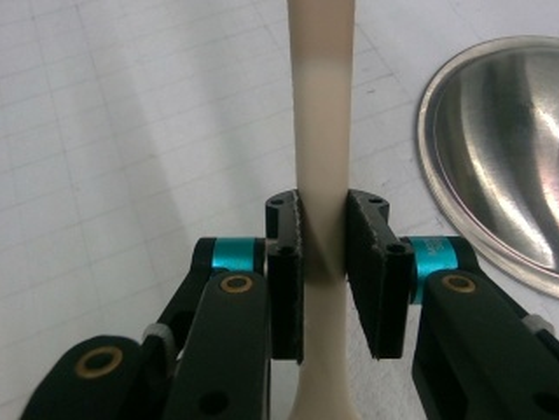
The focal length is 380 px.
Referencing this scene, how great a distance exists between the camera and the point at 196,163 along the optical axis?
177mm

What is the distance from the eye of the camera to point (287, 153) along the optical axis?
0.588ft

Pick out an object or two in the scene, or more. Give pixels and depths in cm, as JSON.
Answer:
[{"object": "slotted spoon", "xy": [322, 132], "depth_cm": 9.2}]

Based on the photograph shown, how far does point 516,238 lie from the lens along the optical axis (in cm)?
15.3

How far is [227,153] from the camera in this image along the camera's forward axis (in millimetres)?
179

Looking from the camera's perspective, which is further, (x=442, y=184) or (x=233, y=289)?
(x=442, y=184)

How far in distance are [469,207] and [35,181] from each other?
19.4cm

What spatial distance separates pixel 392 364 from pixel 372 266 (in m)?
0.08

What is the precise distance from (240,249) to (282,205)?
0.058 feet

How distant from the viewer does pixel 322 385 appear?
0.372 ft

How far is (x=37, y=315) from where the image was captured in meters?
0.15

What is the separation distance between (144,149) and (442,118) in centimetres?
14.4

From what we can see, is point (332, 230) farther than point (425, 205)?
No

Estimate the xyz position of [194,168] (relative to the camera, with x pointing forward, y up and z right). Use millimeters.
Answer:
(176, 19, -39)

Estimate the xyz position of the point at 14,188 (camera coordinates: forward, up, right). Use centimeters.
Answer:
(17.2, 1.0, -12.0)

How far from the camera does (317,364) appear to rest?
11.1cm

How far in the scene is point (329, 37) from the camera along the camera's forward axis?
0.08 metres

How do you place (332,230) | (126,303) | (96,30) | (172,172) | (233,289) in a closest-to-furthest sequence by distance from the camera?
1. (233,289)
2. (332,230)
3. (126,303)
4. (172,172)
5. (96,30)
